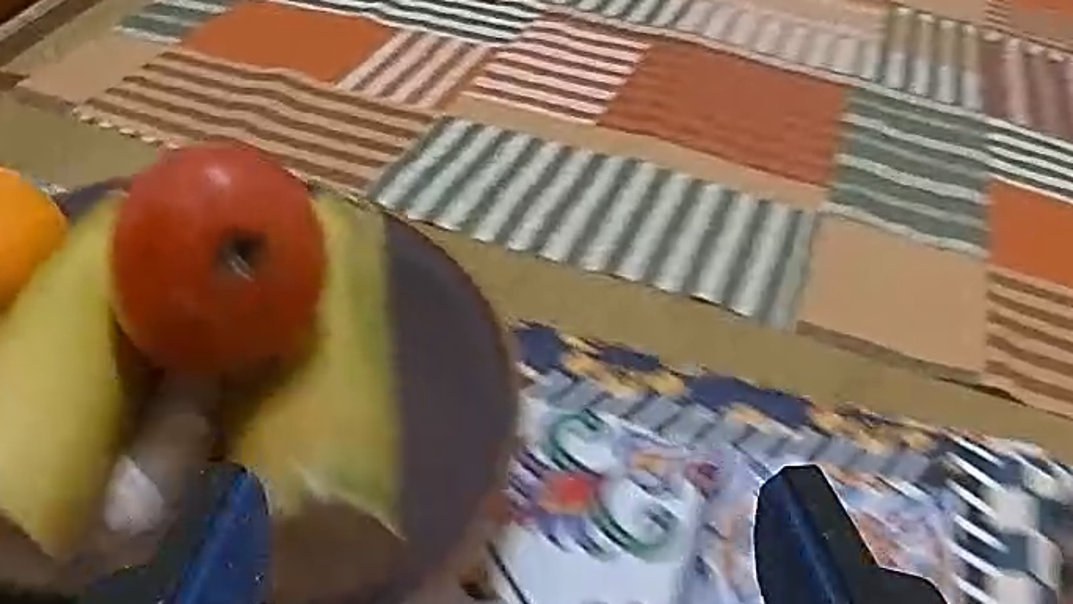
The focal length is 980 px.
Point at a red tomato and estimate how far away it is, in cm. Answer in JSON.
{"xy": [215, 232], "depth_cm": 18.0}
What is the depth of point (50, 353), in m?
0.182
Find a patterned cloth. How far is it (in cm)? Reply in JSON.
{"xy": [1034, 190], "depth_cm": 67.8}
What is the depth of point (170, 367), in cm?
19.1
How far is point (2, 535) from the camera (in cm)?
15.5
